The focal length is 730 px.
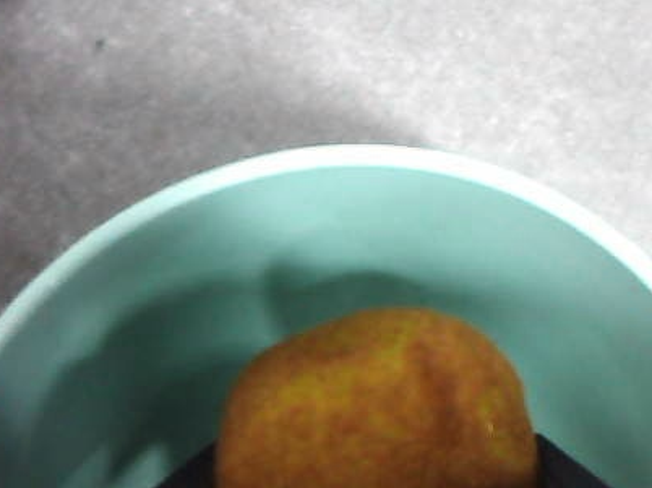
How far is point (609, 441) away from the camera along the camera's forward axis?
13.1cm

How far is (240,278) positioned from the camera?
0.428 feet

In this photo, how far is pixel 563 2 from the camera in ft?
0.56

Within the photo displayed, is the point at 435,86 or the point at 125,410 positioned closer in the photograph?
the point at 125,410

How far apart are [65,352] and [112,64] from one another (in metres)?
0.07

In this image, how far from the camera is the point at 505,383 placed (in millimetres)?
109

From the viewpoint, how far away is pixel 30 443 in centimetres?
11.7

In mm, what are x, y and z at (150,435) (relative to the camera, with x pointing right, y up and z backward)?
(-34, -37, -145)

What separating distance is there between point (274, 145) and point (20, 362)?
74 mm

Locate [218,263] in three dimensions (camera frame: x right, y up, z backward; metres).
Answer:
(-0.018, -0.003, -0.124)

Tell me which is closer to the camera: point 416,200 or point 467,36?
point 416,200

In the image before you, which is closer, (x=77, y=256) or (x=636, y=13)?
(x=77, y=256)

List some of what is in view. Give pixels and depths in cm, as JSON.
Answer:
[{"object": "teal-green bowl", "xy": [385, 226], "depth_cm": 12.2}]

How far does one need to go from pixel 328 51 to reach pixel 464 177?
0.228 feet

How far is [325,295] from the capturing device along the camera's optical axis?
0.14 m

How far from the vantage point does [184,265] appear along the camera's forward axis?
0.12 meters

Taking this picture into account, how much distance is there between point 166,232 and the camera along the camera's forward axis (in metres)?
0.11

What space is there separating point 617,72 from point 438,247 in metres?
0.08
